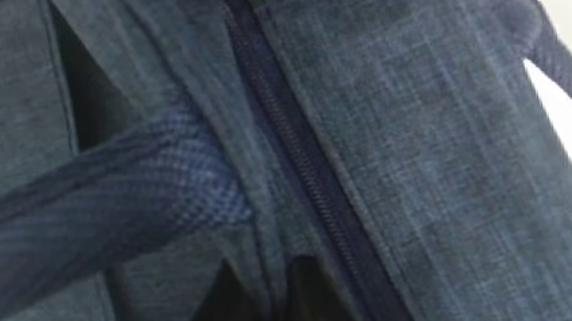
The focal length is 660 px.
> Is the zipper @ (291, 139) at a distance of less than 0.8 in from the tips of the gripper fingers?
no
